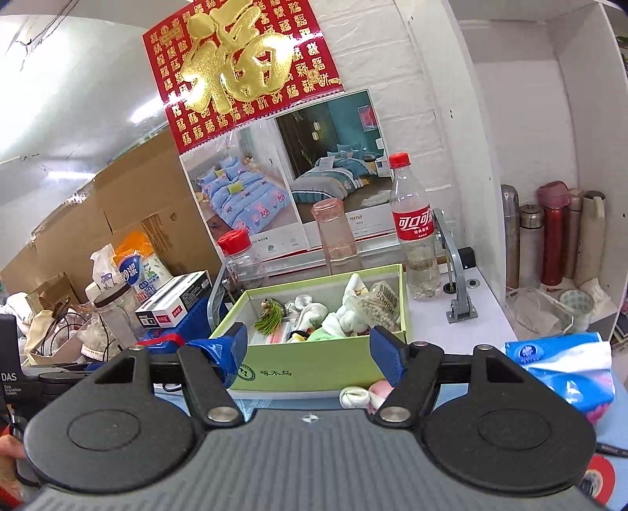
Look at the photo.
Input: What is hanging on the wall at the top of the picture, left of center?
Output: It is a red poster with large gold Chinese-style lettering.
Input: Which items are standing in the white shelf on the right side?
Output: Several tall bottles or flasks, a clear container and a cup.
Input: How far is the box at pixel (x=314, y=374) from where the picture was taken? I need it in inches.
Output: roughly 14.1 inches
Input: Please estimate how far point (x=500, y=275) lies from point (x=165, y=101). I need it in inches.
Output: roughly 28.8 inches
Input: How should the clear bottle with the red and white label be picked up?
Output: Grip it gently around the middle and keep it upright so the thin plastic isn't crushed.
